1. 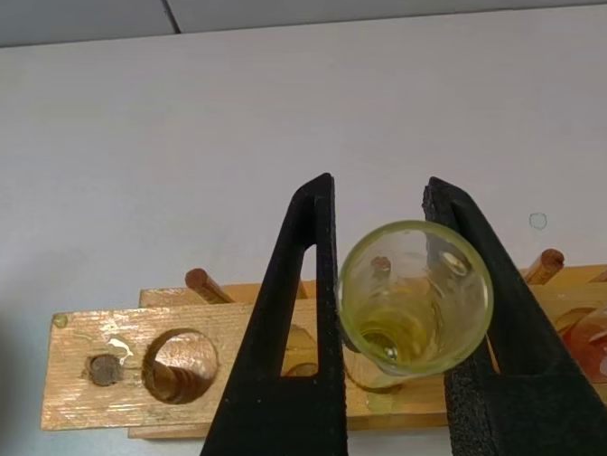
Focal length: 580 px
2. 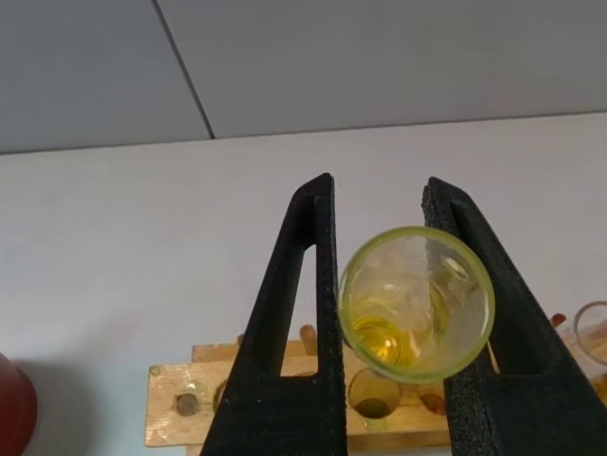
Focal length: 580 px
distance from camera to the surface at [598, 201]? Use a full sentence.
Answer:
The camera sees the surface at [598, 201] at a depth of 38.2 cm.
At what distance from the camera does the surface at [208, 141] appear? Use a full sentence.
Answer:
The surface at [208, 141] sits 44.0 cm from the camera.
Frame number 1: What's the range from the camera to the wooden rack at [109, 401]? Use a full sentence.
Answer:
The wooden rack at [109, 401] is at a depth of 17.6 cm.
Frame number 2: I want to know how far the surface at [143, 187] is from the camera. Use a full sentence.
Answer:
From where the picture was taken, the surface at [143, 187] is about 42.9 cm away.
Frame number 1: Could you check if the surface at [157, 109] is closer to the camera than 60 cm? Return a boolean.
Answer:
true
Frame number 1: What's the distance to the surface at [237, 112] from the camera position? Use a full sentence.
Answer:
Relative to the camera, the surface at [237, 112] sits at a depth of 32.1 cm.
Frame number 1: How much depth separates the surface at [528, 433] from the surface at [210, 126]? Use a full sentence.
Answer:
Measured from the camera, the surface at [210, 126] sits behind the surface at [528, 433] by 24.7 cm.
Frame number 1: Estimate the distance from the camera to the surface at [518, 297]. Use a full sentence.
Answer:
The picture puts the surface at [518, 297] at a depth of 9.3 cm.
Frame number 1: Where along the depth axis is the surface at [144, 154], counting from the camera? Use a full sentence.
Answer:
The picture puts the surface at [144, 154] at a depth of 31.8 cm.
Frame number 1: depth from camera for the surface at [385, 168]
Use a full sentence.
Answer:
The surface at [385, 168] is at a depth of 29.7 cm.
